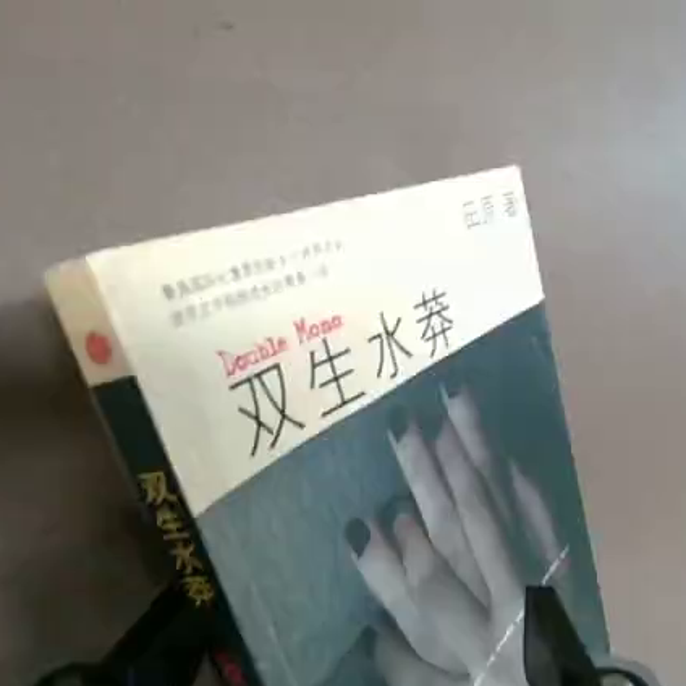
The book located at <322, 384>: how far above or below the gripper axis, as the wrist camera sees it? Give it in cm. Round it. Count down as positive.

-5

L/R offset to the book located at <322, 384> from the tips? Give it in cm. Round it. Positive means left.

1

